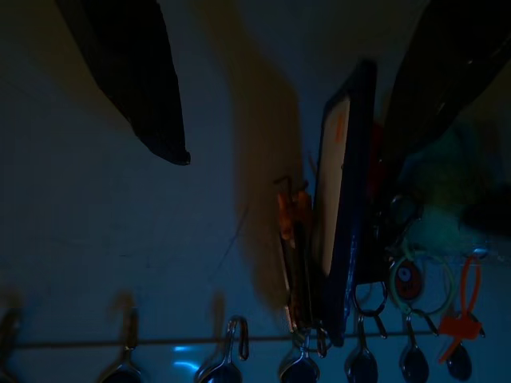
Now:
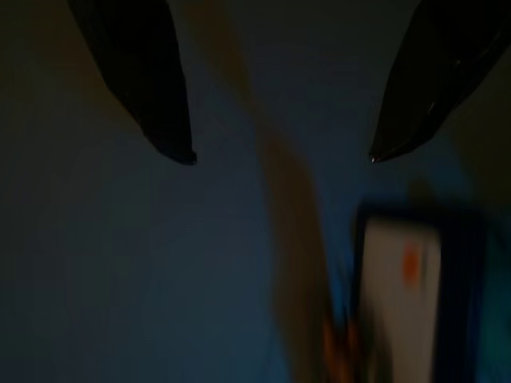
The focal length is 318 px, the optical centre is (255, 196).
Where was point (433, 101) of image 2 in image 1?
on the gripper
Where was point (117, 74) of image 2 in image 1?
on the gripper
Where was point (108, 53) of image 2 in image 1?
on the gripper
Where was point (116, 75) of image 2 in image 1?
on the gripper
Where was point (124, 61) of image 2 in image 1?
on the gripper
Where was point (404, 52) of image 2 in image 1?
on the gripper
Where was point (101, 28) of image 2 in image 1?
on the gripper
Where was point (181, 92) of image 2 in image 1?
on the gripper
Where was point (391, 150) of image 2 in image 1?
on the gripper
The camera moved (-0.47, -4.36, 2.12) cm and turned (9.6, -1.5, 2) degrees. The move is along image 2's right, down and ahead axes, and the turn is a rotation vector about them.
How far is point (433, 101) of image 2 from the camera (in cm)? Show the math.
Match in image 1: it moves with the camera, so can't triangulate
Estimated depth ≈ 7.4 cm
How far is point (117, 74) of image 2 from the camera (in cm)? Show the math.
Match in image 1: it moves with the camera, so can't triangulate
Estimated depth ≈ 6.9 cm
